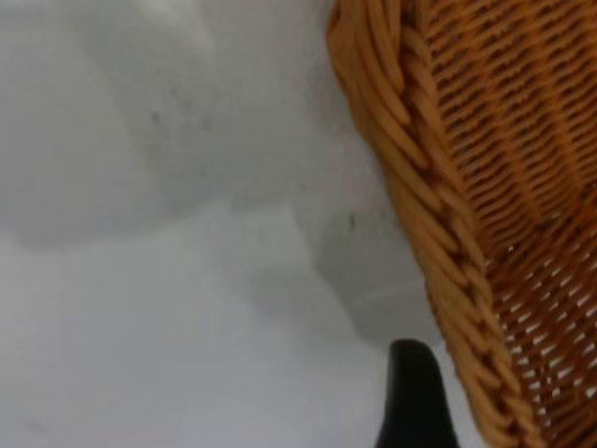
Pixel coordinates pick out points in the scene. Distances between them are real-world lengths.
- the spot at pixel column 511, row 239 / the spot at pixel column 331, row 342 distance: 3.4 in
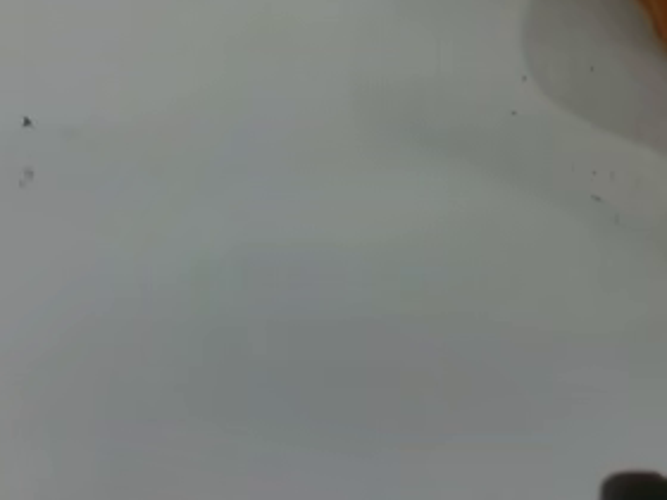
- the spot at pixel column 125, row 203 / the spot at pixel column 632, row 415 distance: 7.0 in
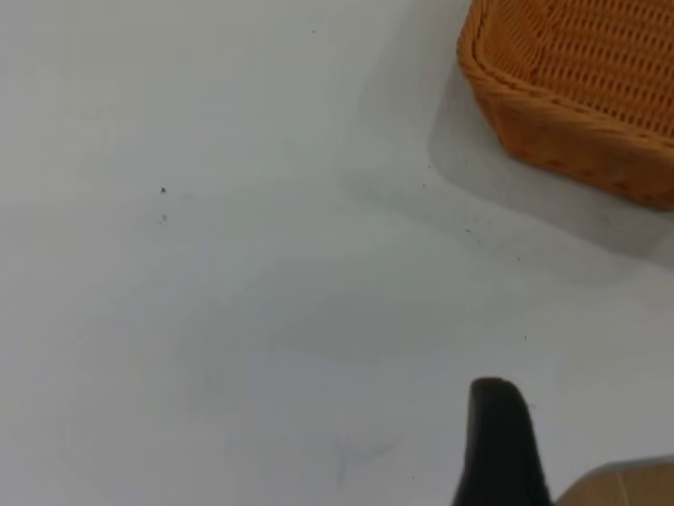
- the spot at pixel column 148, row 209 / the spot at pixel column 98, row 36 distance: 5.7 in
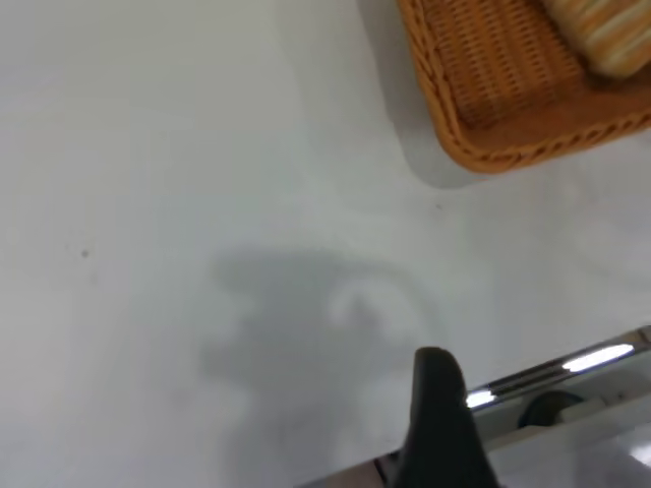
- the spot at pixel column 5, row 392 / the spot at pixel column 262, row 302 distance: 8.1 in
